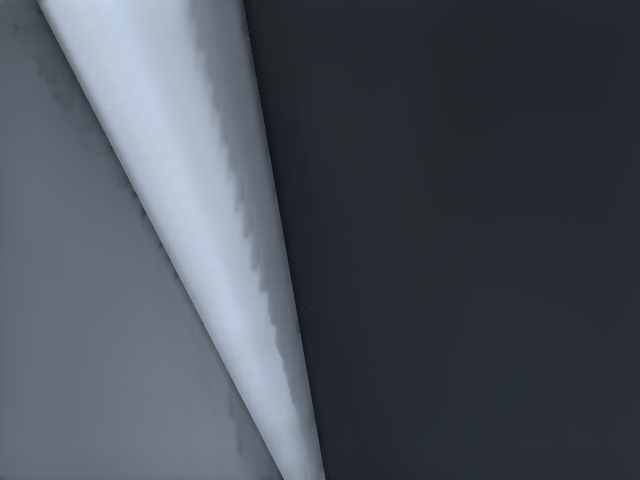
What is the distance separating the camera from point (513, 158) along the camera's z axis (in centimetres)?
8.8

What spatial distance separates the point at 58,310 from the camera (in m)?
0.138

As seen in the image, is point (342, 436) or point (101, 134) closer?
point (101, 134)

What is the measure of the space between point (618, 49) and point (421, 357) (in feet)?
0.458

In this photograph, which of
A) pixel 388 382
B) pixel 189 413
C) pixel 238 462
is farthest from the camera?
pixel 238 462

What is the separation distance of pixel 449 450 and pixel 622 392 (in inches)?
4.64

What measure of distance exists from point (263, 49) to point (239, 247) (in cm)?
22.9

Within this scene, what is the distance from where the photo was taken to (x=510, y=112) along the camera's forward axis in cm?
8.4

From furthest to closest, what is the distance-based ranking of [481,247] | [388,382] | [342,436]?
[342,436] → [388,382] → [481,247]

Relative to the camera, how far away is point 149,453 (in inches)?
7.01

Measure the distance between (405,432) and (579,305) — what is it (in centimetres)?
18.4

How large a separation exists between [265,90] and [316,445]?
1017mm

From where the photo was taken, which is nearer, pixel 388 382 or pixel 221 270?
pixel 388 382

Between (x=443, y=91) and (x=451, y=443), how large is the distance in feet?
0.473

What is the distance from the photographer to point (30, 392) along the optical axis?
10.7cm

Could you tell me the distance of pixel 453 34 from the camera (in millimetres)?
93

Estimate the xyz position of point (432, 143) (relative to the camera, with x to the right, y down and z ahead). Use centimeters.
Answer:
(3.1, -2.7, 11.6)

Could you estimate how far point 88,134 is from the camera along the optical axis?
258 mm

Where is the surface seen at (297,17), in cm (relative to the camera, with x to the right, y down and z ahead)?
(-1.0, -10.1, 18.9)

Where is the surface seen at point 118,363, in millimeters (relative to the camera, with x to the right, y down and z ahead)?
(-86, 52, 177)

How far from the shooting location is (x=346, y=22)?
0.143 metres

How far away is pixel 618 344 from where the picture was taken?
7.7cm

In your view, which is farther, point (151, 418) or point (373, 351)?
point (373, 351)
